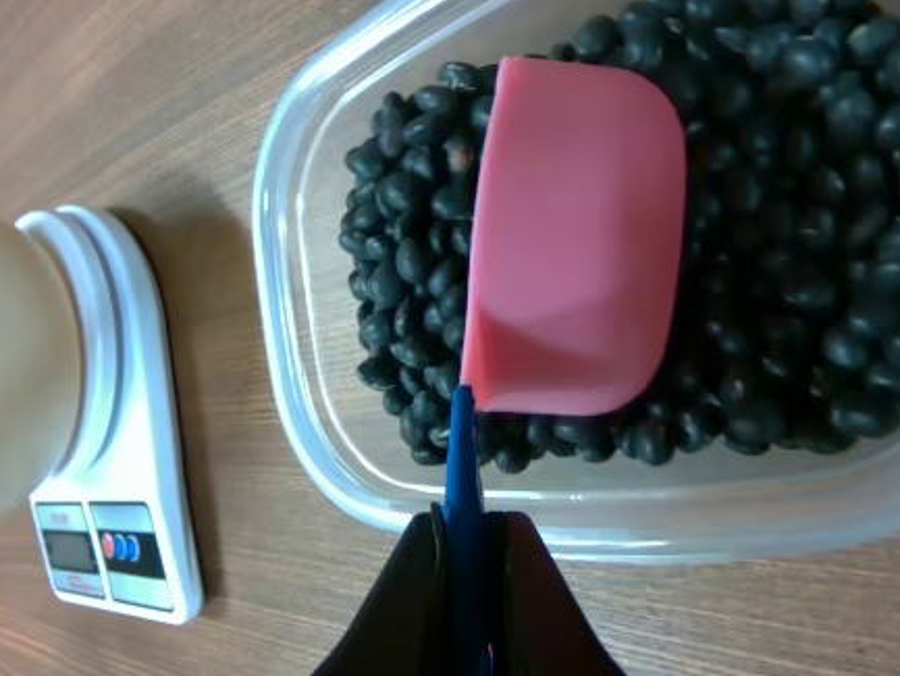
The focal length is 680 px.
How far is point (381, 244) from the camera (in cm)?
16.9
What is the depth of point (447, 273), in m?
0.15
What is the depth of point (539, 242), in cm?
12.0
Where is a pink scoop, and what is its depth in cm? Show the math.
Location: (585, 173)
Endpoints: (472, 231), (677, 250)
Size in the image = sqrt((677 - 472)**2 + (250 - 231)**2) = 206 px
True size ~ 3.8 cm
Depth = focal length * true size / size in the image = 680 * 3.8 / 206 = 12.5 cm
